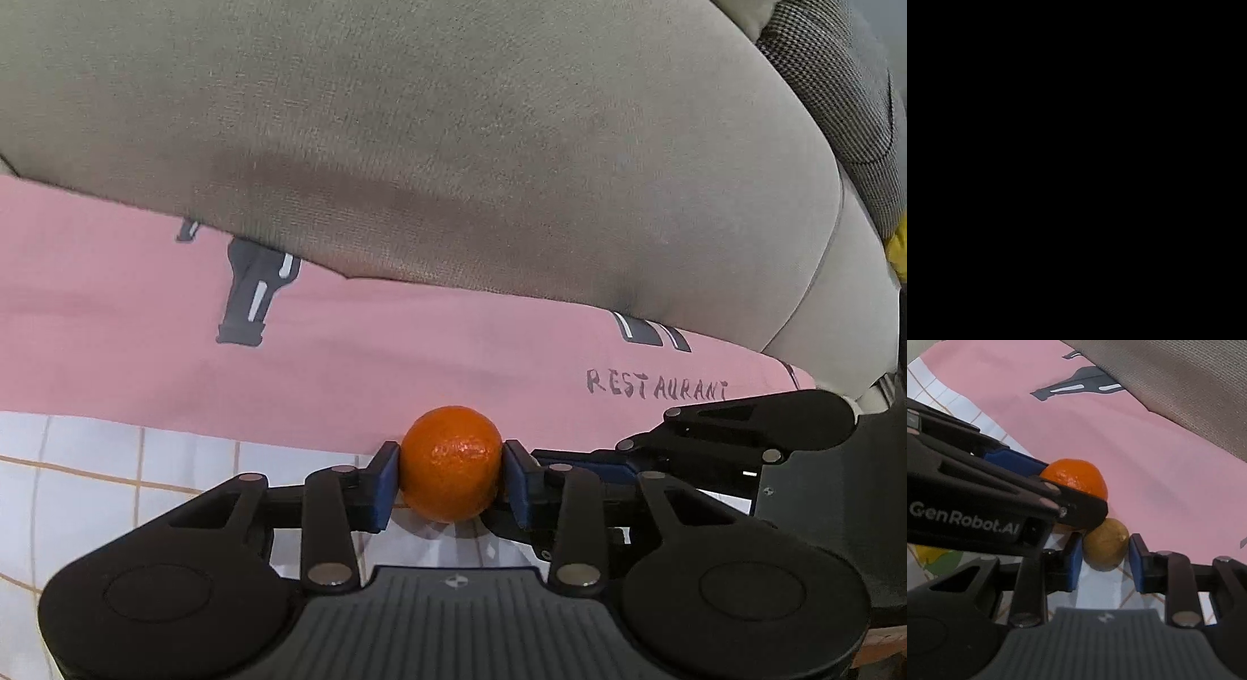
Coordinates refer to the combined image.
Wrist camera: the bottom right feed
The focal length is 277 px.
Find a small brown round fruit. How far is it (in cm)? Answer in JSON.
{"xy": [1106, 549], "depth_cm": 13.6}
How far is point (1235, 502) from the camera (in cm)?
18.8
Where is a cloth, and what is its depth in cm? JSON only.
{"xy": [1166, 466], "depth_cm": 20.2}
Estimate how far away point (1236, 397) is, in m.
0.20
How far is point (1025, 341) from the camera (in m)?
0.29
